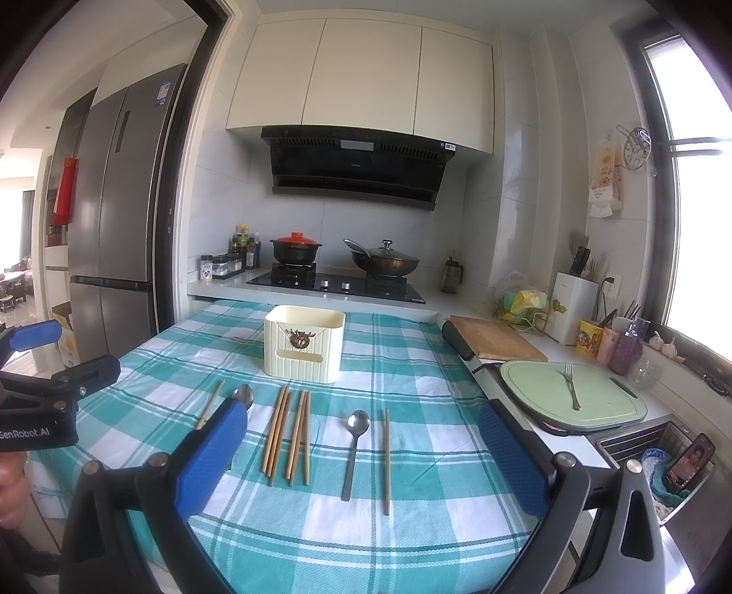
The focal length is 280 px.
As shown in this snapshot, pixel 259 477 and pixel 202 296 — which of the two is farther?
pixel 202 296

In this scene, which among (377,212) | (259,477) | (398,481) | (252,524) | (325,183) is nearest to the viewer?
(252,524)

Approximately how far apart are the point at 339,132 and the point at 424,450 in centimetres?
121.4

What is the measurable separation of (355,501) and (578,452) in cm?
34.6

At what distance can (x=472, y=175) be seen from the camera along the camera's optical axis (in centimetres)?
130.0

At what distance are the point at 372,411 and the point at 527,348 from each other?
1.601 feet

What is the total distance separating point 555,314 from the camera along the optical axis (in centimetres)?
86.4

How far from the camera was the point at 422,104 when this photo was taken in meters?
0.975

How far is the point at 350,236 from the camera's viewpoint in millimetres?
1524

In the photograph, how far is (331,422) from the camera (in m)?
0.454

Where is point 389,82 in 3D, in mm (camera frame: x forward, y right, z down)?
(943, 124, -1065)

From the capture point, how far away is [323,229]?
59.58 inches

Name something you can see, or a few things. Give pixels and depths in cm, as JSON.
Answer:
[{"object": "fork", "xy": [569, 379], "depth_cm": 50.4}, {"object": "holder", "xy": [303, 344], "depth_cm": 54.5}, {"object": "green board", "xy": [540, 389], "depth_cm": 46.9}, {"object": "spoon", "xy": [353, 450], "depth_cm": 39.4}, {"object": "chopstick", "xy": [387, 462], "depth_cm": 37.2}]

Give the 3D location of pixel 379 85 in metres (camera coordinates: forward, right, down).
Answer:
(0.950, 0.082, -1.041)

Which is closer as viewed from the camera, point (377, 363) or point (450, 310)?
point (377, 363)

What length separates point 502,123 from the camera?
0.910 m

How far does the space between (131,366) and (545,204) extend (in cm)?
147.8

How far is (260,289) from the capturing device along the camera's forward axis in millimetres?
1043
